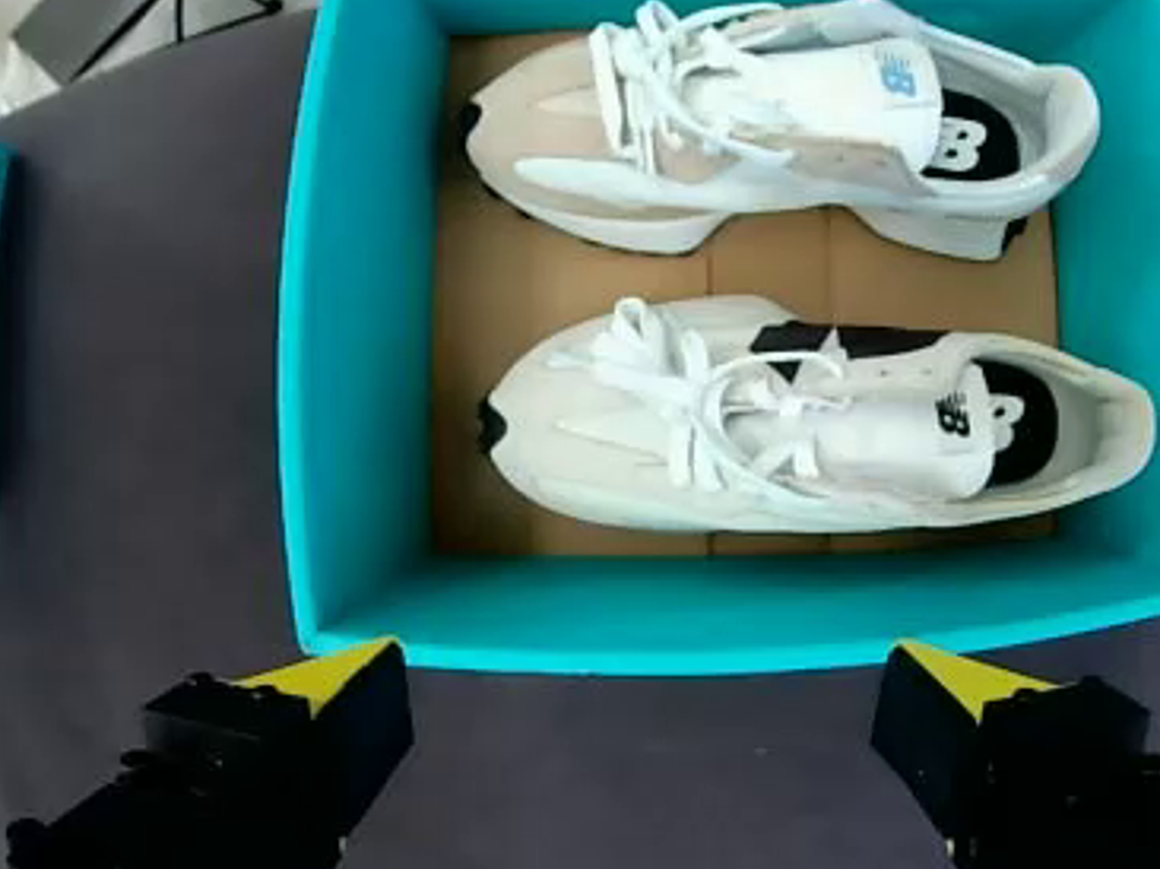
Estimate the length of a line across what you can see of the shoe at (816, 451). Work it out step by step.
Real size ~ 8.2 cm
Edge pixels: (816, 325), (816, 531)
Apparent size = 531 - 325 = 206 px
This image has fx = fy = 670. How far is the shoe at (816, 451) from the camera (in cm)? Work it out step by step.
Depth = focal length * real size / apparent size = 670 * 8.2 / 206 = 26.7 cm
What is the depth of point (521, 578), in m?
0.29
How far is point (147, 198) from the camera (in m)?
0.33
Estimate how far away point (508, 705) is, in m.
0.34
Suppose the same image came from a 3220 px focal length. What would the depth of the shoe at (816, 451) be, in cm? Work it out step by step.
Depth = focal length * real size / apparent size = 3220 * 8.2 / 206 = 128.2 cm
